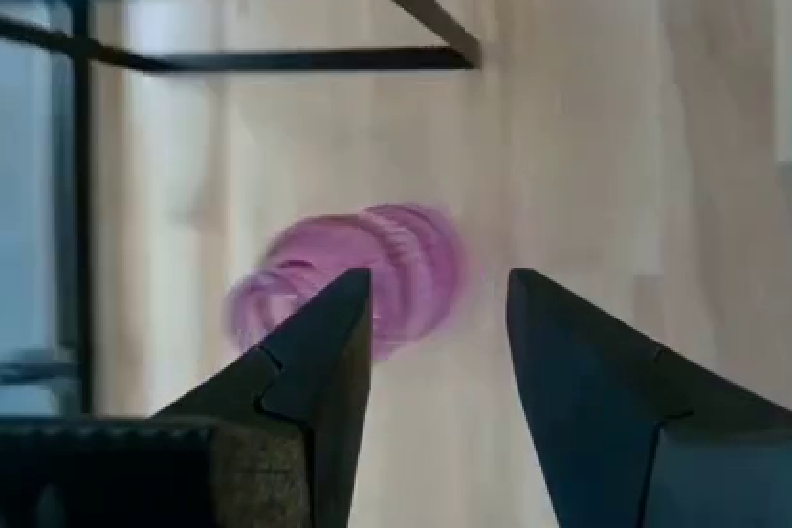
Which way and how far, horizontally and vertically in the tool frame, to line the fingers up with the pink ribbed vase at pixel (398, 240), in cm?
left by 0.8, down by 4.4
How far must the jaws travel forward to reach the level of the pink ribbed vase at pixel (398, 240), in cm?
12.1
